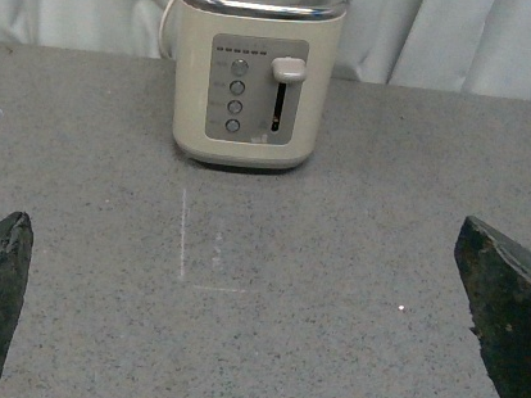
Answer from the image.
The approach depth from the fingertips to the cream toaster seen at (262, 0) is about 35.8 centimeters.
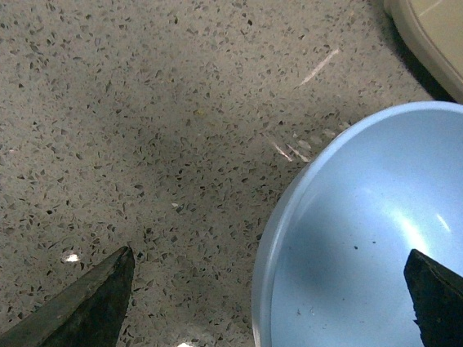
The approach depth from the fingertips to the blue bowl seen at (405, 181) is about 5.8 centimeters.
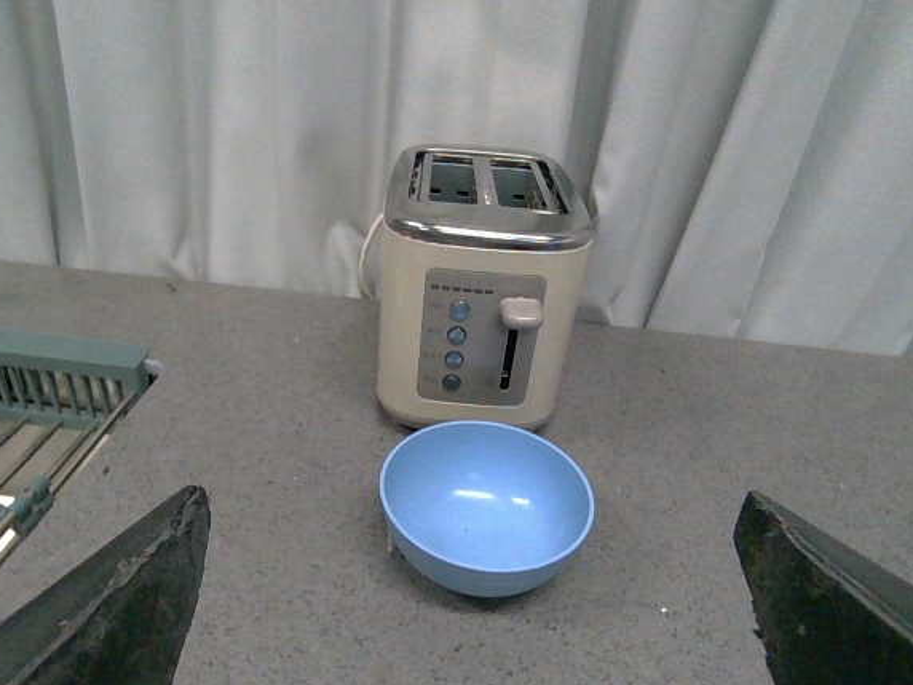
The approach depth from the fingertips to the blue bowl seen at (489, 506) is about 28.0 centimeters.
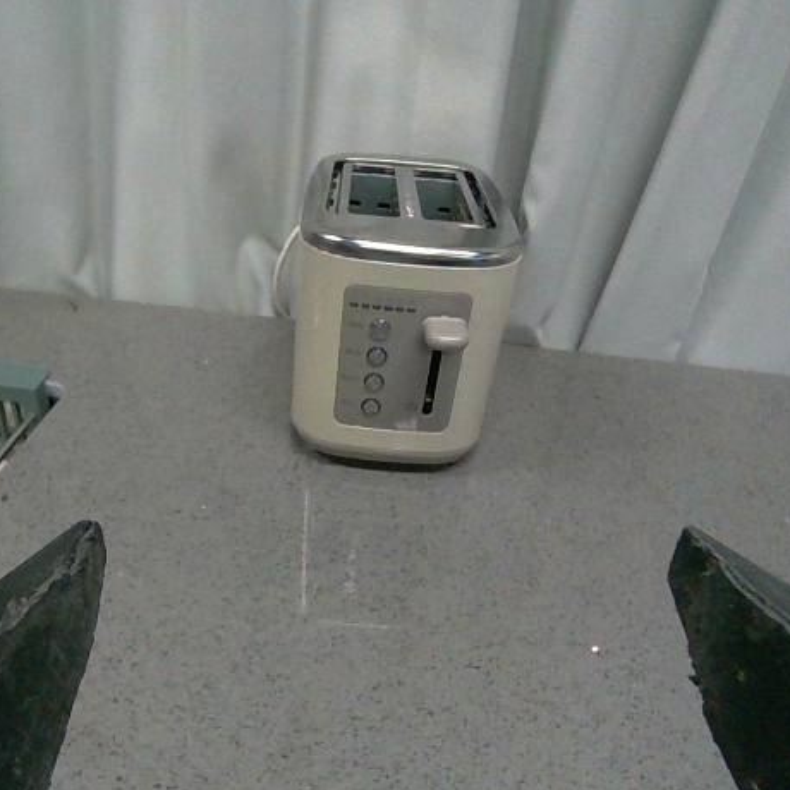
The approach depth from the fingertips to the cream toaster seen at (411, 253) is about 35.0 centimeters.
